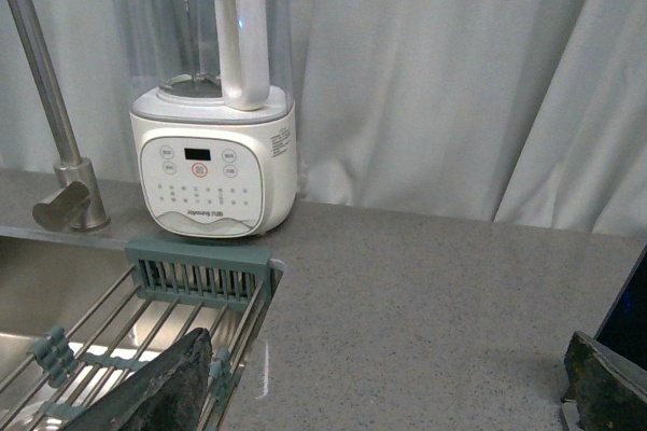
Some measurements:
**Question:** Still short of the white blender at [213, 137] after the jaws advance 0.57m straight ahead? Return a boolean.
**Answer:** false

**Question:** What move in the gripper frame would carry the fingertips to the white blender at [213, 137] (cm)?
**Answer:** left: 15.9cm / down: 5.2cm / forward: 41.8cm

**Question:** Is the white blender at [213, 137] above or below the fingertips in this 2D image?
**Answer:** above

